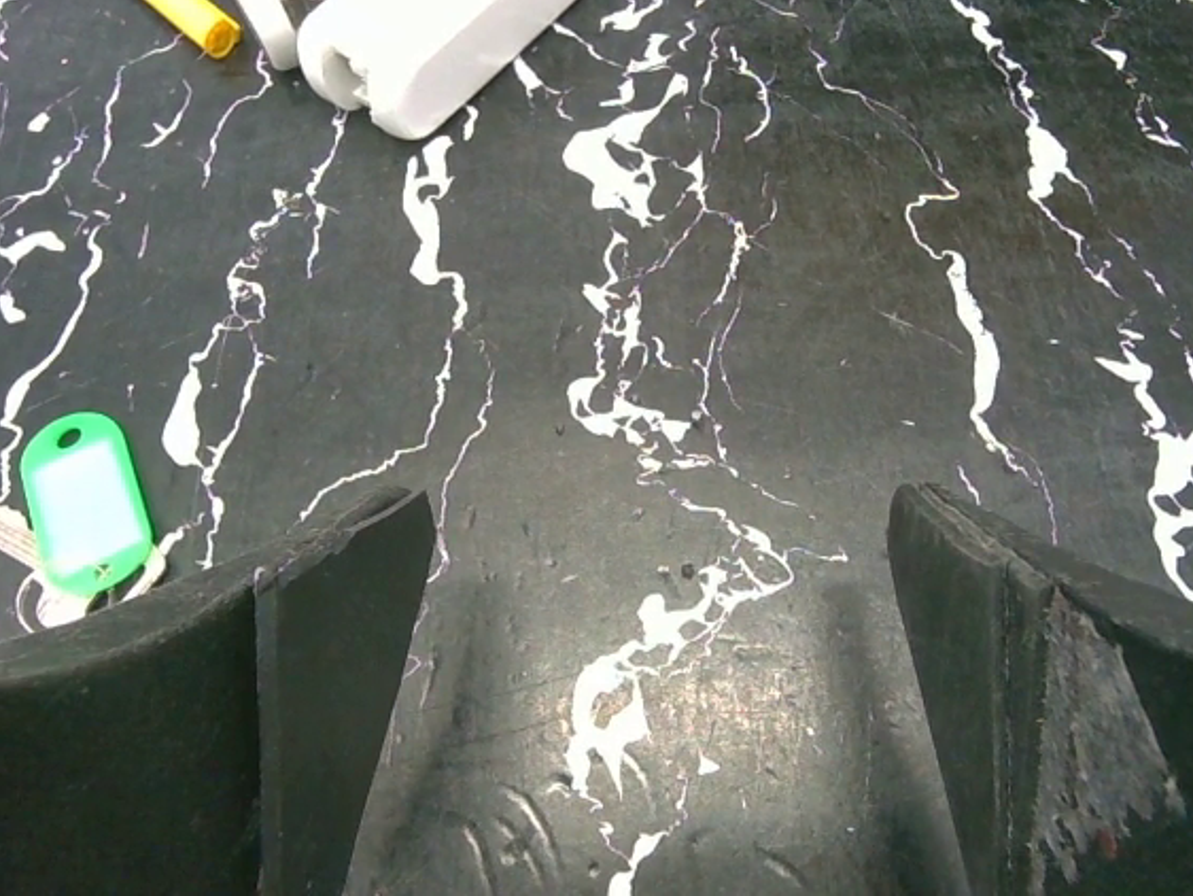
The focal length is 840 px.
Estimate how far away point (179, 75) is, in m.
0.26
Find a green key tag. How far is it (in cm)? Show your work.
Pixel: (90, 523)
Edge pixels: (33, 519), (139, 489)
Span in pixels = √((139 - 33)² + (519 - 489)²) = 110 px
True span ≈ 2.3 cm
Distance = focal length × true span / span in pixels = 840 × 2.3 / 110 = 17.6 cm
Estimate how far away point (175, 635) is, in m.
0.08
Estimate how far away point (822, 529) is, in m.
0.19
